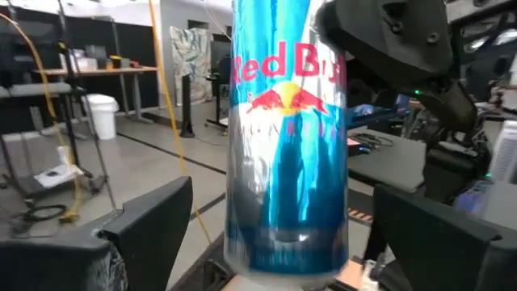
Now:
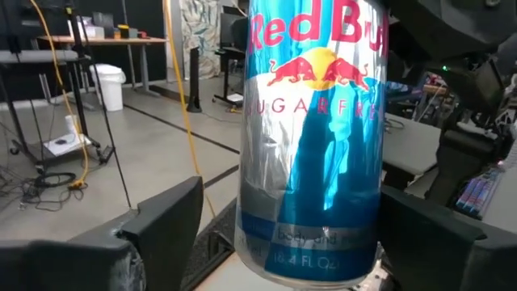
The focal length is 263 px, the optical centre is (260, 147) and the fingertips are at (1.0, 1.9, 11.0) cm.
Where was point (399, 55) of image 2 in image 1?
[365, 83]
